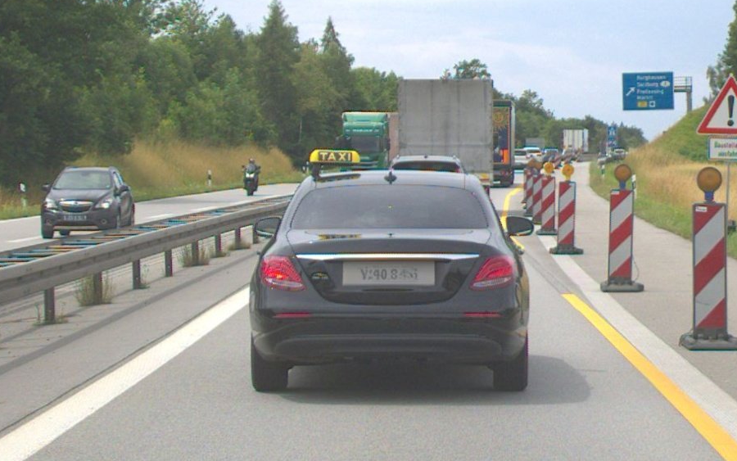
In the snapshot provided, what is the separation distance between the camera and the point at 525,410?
17251 mm

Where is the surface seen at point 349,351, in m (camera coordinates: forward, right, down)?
(16.87, -0.11, 0.72)

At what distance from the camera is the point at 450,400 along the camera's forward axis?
59.2ft

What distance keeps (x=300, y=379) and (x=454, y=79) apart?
5746cm

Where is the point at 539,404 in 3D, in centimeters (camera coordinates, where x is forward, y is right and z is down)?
(1764, 107, 109)

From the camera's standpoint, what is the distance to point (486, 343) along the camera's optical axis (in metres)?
16.8

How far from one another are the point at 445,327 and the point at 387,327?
349 mm

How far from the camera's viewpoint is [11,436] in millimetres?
15694

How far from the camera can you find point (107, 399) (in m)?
18.2

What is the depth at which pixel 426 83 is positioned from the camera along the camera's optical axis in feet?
246

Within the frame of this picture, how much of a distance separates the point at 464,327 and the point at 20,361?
693 cm

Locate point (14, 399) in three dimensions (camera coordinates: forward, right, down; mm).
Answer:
(18713, -2349, 1110)

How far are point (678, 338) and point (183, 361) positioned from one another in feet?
15.6

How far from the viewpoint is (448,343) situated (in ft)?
55.4

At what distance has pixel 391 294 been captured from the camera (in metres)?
16.9

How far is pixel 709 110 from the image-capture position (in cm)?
4877
